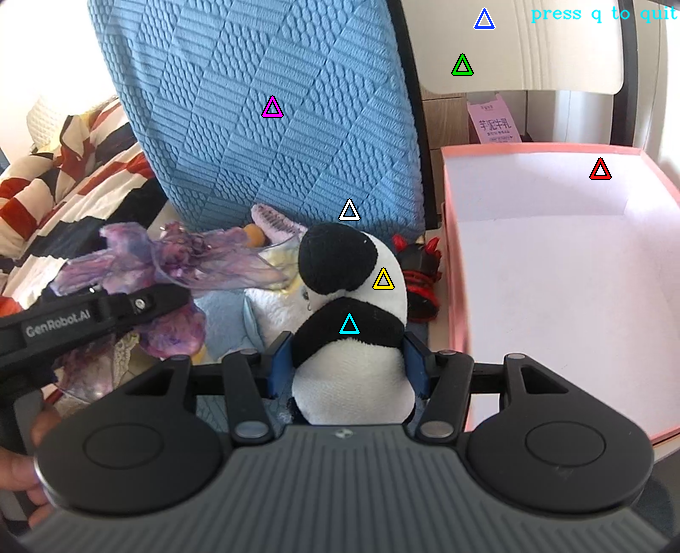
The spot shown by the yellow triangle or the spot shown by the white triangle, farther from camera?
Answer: The spot shown by the white triangle.
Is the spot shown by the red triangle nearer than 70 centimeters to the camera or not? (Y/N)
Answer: Y.
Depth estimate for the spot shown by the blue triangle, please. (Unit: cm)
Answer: 24.2 centimeters.
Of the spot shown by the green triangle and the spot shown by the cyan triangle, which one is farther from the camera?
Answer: The spot shown by the green triangle.
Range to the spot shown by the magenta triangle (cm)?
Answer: 28.1 centimeters.
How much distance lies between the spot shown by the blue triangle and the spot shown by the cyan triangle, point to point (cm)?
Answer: 36.0 centimeters.
